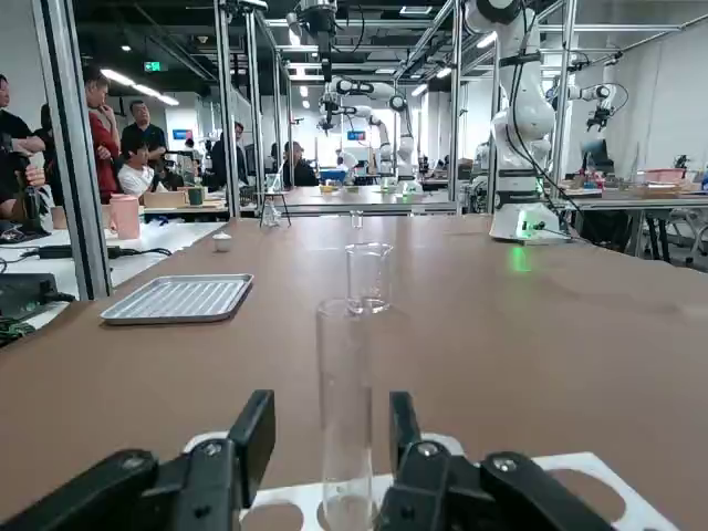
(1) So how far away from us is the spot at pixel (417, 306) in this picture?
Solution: I'd say 69.5 centimetres.
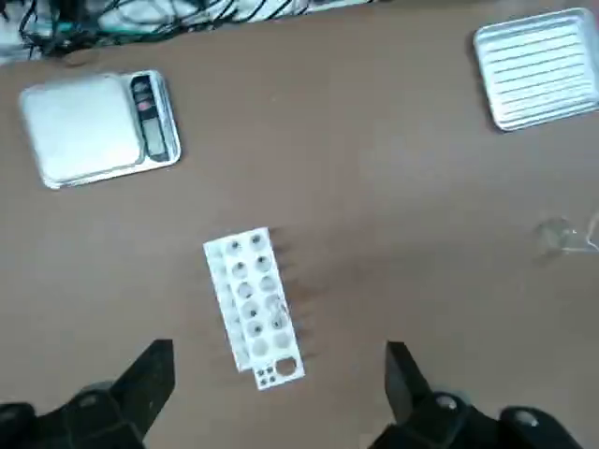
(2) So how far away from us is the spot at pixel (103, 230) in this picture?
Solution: I'd say 56.9 centimetres.
